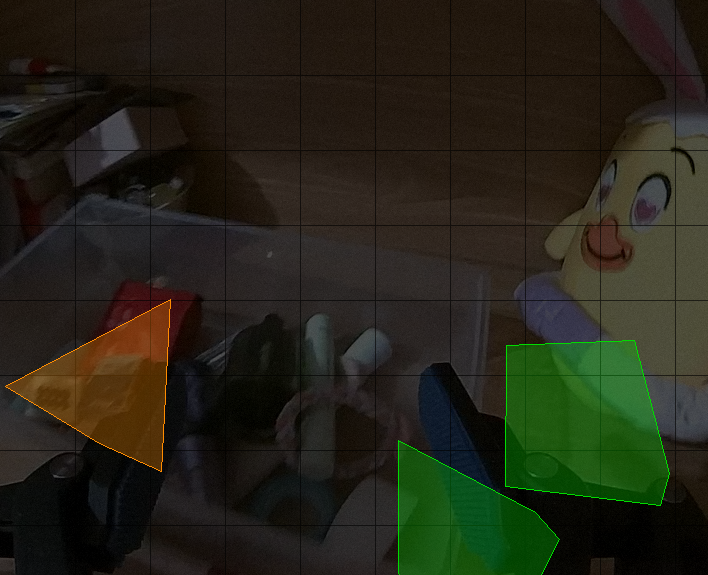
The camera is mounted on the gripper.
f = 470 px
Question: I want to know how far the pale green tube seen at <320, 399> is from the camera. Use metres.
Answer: 0.211 meters.

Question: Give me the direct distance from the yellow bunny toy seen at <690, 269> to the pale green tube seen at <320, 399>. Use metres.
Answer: The distance is about 0.182 meters.

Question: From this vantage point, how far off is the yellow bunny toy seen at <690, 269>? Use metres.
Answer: About 0.175 meters.

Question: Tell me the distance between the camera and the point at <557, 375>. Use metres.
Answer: Roughly 0.283 meters.

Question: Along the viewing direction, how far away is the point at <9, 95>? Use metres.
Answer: The depth is 0.278 meters.

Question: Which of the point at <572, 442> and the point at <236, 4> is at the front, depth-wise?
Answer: The point at <572, 442> sits closer.

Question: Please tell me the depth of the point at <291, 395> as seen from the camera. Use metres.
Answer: Roughly 0.205 meters.

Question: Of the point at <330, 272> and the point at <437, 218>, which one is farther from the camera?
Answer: The point at <437, 218> is deeper.

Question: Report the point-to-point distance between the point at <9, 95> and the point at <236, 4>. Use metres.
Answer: The distance is about 0.198 meters.

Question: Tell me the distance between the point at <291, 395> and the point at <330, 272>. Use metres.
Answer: Around 0.083 meters.

